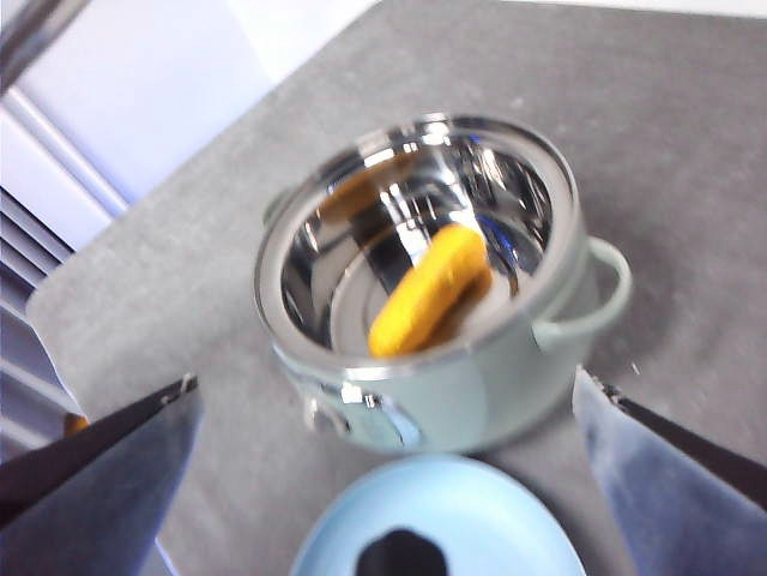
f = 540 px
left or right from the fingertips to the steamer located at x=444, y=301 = Right.
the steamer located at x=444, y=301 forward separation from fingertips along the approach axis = 0.261 metres.
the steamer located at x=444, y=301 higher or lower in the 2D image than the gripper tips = Higher.
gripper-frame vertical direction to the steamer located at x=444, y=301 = Down.
